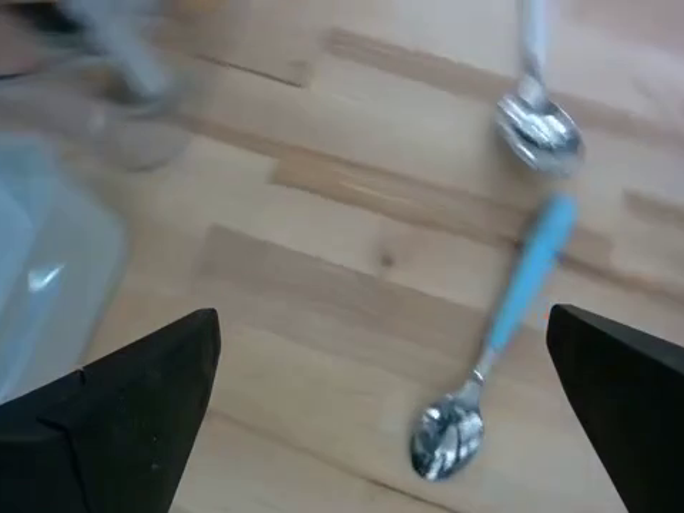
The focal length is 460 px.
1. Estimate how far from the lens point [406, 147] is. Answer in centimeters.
25.4 cm
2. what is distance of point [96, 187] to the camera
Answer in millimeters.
253 mm
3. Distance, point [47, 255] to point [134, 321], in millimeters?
59 mm
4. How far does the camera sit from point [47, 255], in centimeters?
24.7 cm
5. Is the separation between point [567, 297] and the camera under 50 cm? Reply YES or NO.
YES
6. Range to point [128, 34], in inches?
10.6 in
